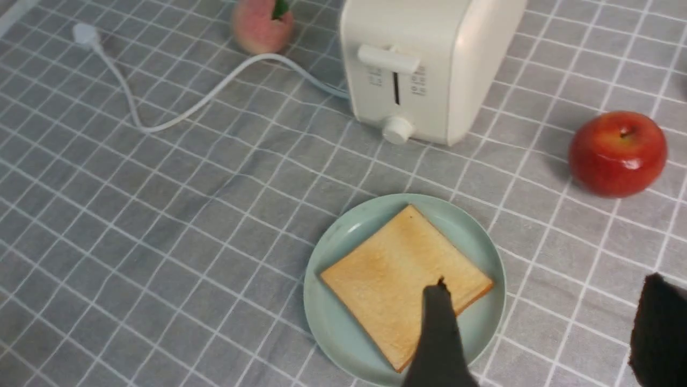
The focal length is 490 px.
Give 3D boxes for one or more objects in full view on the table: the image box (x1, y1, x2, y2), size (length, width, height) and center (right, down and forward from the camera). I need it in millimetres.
1. red apple: [568, 111, 668, 198], [69, 66, 69], [247, -25, 444] mm

